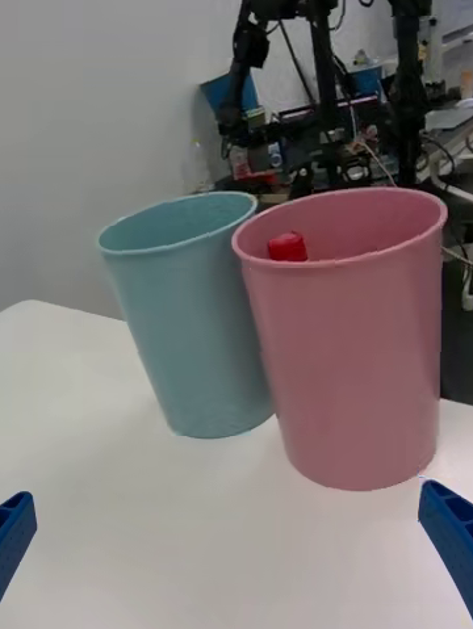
Is the camera closer to the spot at pixel <471, 292> than to the spot at pixel <418, 544>? Return a boolean.
False

Which is at a greater distance from the camera, the spot at pixel <176, 521> or the spot at pixel <346, 11>?
spot at pixel <346, 11>

Which lies at the greater depth: the spot at pixel <400, 500> or the spot at pixel <168, 139>?
spot at pixel <168, 139>

How far does the spot at pixel <432, 386> lie from the point of view of this shot? In centimetres, please. Number only.
42.5

Checking: how far is the spot at pixel <168, 139> from the spot at pixel <176, 521>? In centimetres, please. Number only.
170.7

Judging from the image, how far is the spot at pixel <471, 292> from the spot at pixel <400, 500>? In centimetres, please. Number only.
213.0

Checking: how far is the spot at pixel <432, 386> from the spot at pixel <418, 544>? In centimetres, please. Number only.
12.6

